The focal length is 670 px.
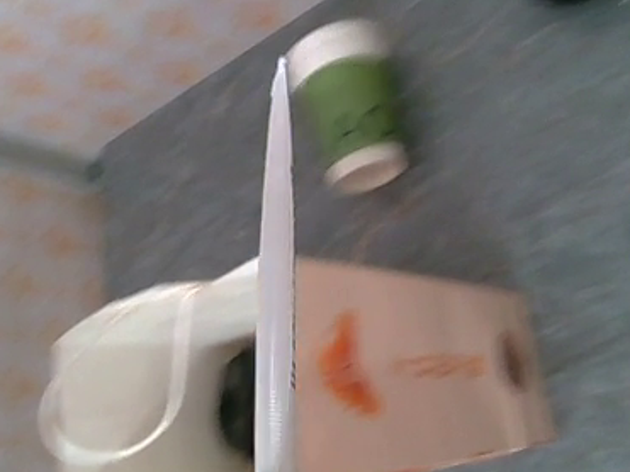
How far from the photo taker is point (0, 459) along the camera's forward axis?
2.679 ft

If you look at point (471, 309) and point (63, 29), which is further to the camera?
point (63, 29)

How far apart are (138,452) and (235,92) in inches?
18.52

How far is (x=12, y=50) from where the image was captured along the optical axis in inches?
29.41

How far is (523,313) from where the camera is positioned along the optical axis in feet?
1.645

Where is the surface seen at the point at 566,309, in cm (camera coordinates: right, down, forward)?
(18.1, 5.4, 48.5)

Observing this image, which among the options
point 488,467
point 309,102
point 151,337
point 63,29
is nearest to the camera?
point 151,337

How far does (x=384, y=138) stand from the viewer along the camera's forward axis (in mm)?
570

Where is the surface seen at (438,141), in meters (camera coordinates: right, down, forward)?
(0.106, -0.080, 0.586)

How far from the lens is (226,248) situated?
749 millimetres

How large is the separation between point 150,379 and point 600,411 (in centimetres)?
31.1

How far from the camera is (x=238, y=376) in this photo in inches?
19.62

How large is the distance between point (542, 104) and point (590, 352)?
193 mm

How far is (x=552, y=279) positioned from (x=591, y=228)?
0.045 meters

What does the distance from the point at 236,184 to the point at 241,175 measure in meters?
0.011

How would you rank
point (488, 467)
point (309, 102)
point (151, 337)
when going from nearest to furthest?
point (151, 337) → point (488, 467) → point (309, 102)

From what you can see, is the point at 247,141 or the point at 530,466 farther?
the point at 247,141

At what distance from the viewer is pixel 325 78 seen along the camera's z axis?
0.581 m

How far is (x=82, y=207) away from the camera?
1017 mm

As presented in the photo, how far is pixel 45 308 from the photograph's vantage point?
36.40 inches

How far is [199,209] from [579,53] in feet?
1.471

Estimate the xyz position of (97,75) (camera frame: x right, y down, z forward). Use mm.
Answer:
(-264, -194, 812)

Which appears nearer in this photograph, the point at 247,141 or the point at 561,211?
the point at 561,211
